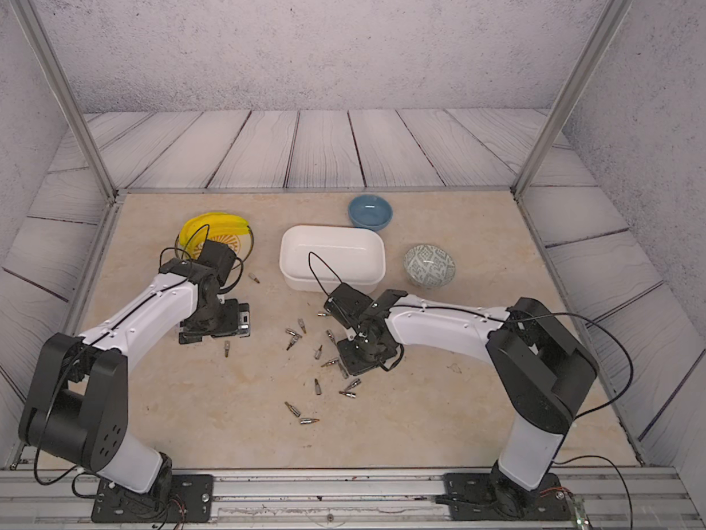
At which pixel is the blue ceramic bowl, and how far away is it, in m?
(374, 212), 1.151 m
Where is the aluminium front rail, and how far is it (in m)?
(243, 497), 0.757 m
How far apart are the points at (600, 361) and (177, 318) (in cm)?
92.6
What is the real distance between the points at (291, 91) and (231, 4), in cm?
23.7
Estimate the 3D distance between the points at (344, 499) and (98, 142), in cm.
99.5
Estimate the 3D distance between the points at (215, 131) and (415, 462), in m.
0.867
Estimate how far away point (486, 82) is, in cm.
102.4
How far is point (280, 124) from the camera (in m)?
1.107
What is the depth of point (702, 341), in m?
0.718
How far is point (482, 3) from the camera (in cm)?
88.9
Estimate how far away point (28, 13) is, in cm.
86.7
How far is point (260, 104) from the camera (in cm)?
106.6
